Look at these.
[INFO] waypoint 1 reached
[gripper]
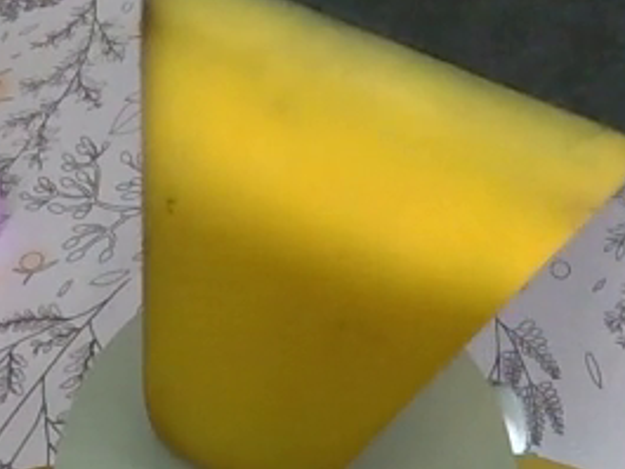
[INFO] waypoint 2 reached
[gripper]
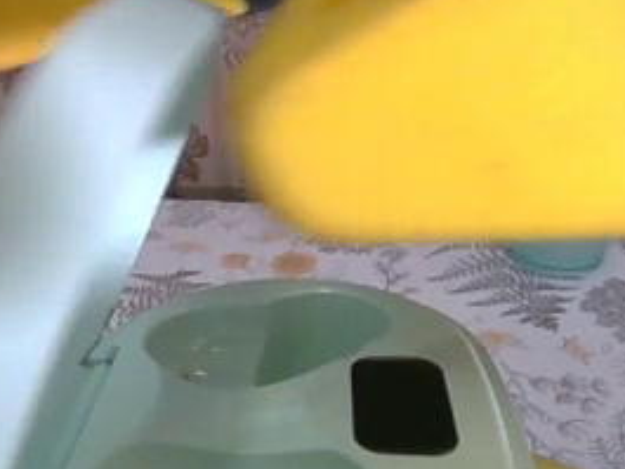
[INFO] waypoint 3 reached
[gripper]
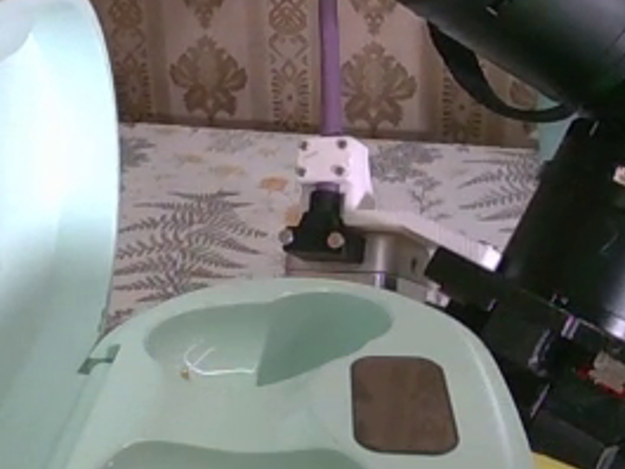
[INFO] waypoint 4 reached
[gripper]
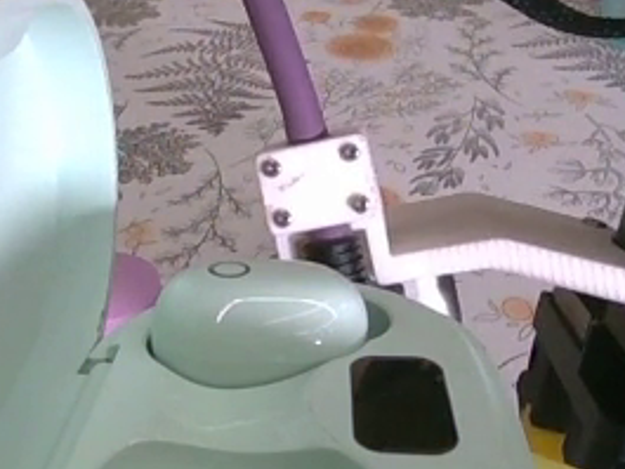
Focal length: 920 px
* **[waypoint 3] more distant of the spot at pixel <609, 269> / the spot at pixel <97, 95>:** the spot at pixel <609, 269>
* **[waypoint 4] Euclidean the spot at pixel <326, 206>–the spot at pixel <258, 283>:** 7.3 cm
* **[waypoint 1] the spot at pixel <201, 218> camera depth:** 6.0 cm
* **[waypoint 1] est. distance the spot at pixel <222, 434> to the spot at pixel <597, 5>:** 4.2 cm
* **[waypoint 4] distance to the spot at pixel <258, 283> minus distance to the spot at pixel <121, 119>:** -37.9 cm
